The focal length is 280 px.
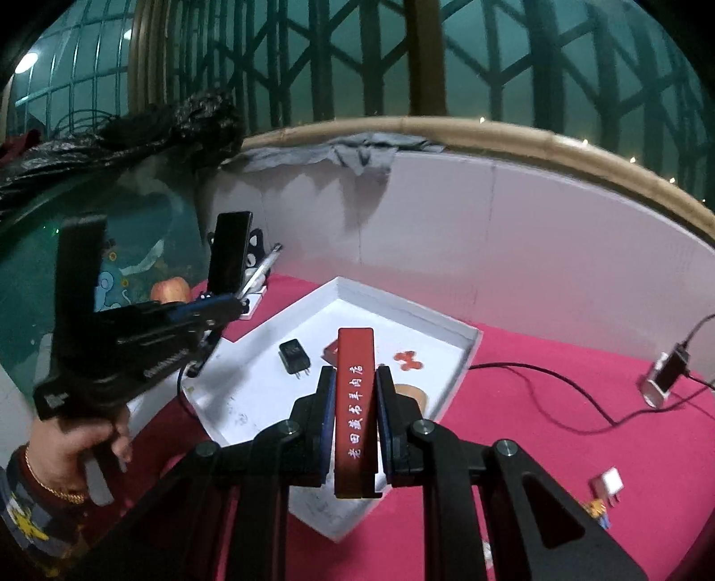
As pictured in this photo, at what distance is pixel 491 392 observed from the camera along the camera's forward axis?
0.303 metres

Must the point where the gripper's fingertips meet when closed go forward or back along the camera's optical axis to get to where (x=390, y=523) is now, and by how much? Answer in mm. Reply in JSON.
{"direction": "forward", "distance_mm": 59}

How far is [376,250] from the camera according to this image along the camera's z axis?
0.432 meters

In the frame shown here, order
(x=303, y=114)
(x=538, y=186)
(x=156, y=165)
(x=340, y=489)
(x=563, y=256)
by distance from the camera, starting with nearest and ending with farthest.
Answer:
1. (x=340, y=489)
2. (x=538, y=186)
3. (x=563, y=256)
4. (x=156, y=165)
5. (x=303, y=114)

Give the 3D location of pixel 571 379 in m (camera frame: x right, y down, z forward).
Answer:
(0.311, 0.111, 0.294)

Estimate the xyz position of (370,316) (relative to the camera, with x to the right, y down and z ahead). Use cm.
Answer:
(2.4, 2.3, 43.4)

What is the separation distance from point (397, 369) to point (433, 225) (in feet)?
0.674

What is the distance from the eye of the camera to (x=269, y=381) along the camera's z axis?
0.329m

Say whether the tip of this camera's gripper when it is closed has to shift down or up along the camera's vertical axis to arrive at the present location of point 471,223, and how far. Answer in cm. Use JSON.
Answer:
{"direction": "up", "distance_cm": 14.4}

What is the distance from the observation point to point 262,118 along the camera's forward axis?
1.985 ft

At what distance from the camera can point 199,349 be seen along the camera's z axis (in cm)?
14.8

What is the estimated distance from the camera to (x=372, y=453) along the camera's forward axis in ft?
0.285

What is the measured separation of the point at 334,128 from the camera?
0.372m

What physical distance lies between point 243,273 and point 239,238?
0.062 metres

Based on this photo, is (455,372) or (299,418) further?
(455,372)

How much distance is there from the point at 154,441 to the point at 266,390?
0.171m

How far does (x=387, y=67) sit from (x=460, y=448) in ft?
2.169

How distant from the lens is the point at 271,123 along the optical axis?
0.601 m

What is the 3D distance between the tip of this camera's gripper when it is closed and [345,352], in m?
0.022

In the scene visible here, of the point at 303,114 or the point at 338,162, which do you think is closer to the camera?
the point at 338,162

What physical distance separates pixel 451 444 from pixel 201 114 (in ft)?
1.787

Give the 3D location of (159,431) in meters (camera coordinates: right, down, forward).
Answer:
(-0.247, 0.164, 0.255)

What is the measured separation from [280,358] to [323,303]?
5.02 inches

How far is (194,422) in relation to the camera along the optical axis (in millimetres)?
276

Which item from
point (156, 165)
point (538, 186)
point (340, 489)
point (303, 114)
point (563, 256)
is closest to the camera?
point (340, 489)

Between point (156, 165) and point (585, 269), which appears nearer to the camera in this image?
point (585, 269)

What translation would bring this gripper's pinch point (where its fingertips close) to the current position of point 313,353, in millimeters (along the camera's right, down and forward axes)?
(-58, 34, 242)
